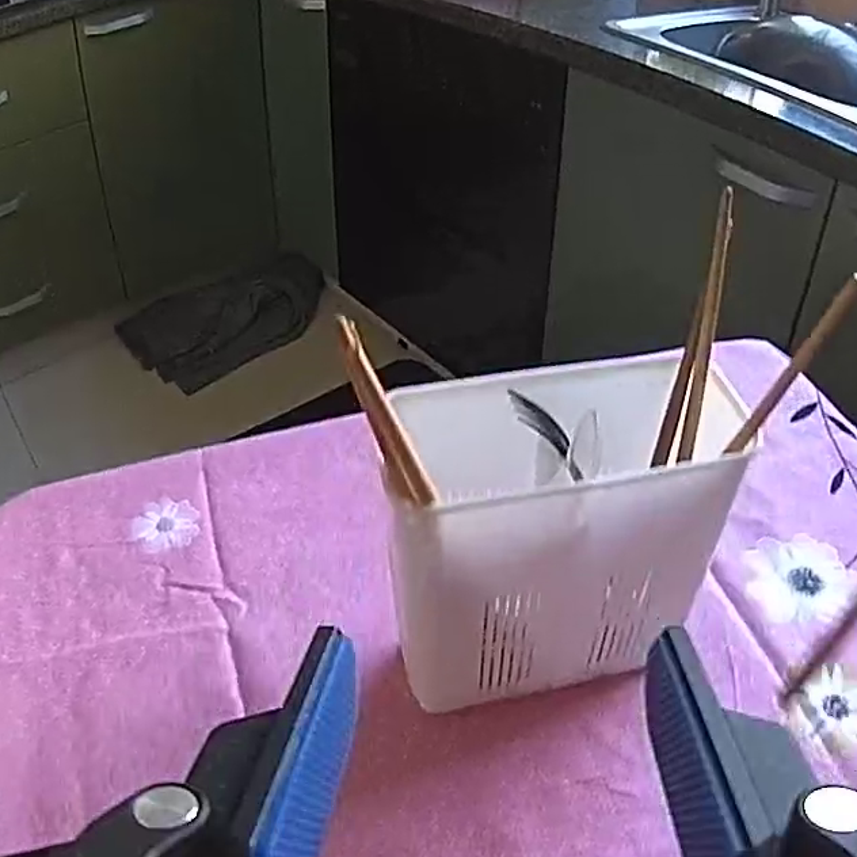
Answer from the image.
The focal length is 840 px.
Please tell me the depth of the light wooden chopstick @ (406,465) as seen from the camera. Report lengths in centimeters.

27.0

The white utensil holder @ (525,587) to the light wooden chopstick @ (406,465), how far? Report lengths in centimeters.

8.8

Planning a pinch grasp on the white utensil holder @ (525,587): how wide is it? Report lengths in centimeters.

13.7

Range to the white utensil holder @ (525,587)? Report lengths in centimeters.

33.0

